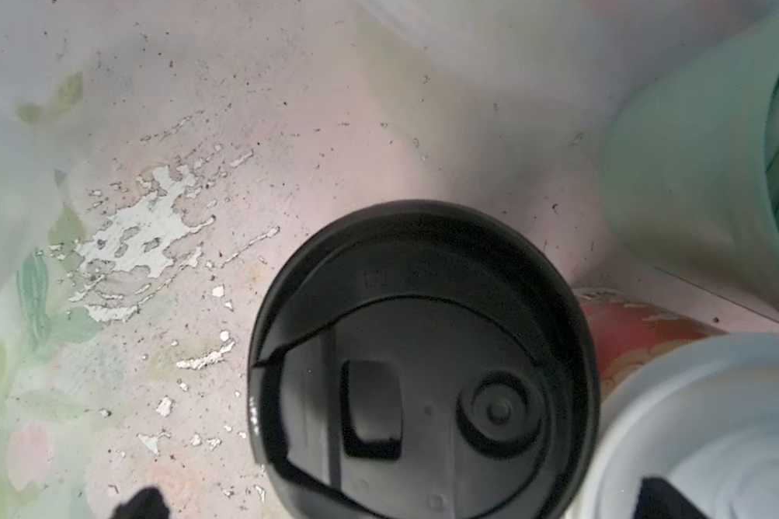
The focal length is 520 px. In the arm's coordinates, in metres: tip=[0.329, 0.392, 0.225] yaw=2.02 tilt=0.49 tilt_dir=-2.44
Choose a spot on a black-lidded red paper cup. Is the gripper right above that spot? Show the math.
Black-lidded red paper cup: pixel (421, 384)
Where the gripper would land: (405, 448)
Offset right in the image ≈ 0.004 m
Offset up in the image ≈ 0.013 m
Image right, in the arm's axes = (cos(yaw), sin(yaw)) = (cos(2.02), sin(2.02)) = (-0.434, 0.901)
Image up, in the arm's axes = (-sin(yaw), cos(yaw)) = (-0.901, -0.434)
Move = offset right × image right + offset up × image up = 0.004 × (-0.434, 0.901) + 0.013 × (-0.901, -0.434) = (-0.013, -0.002) m
Goal = tip + move = (0.329, 0.392) + (-0.013, -0.002) = (0.316, 0.390) m
Length of the move = √((-0.013)² + (-0.002)²) = 0.013 m
Lined up (within 0.02 m)? 0.013 < 0.02, so yes
